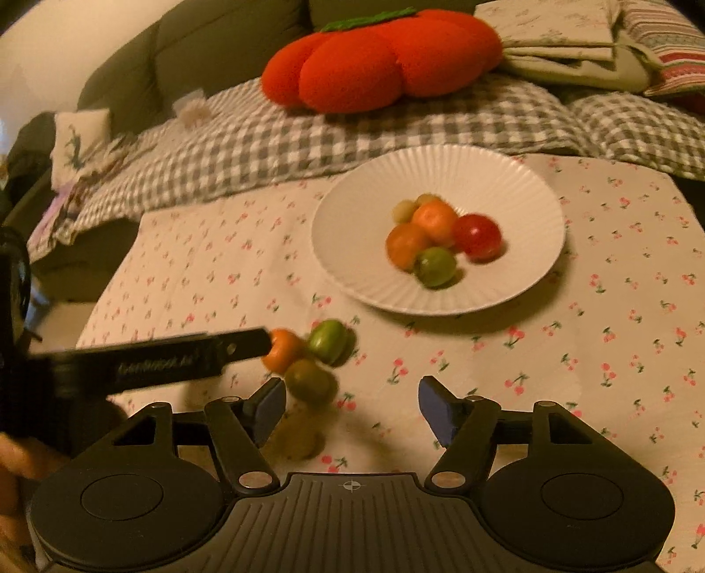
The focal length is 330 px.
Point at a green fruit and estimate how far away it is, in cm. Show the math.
Position in the image: (434, 267)
Edge pixels: (417, 278), (453, 254)
Apparent size = sqrt((453 - 417)**2 + (278 - 254)**2) = 43 px
True size ~ 3.0 cm
Depth = focal length * true size / apparent size = 330 * 3.0 / 43 = 23.0 cm
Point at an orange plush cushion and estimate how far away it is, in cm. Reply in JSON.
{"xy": [432, 52], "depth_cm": 28.4}
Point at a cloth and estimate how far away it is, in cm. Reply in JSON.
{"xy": [606, 339], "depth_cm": 18.5}
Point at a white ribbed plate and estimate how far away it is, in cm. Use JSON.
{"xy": [476, 180], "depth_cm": 28.5}
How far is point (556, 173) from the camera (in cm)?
28.1
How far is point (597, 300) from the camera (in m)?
0.204
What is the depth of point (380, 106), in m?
0.342
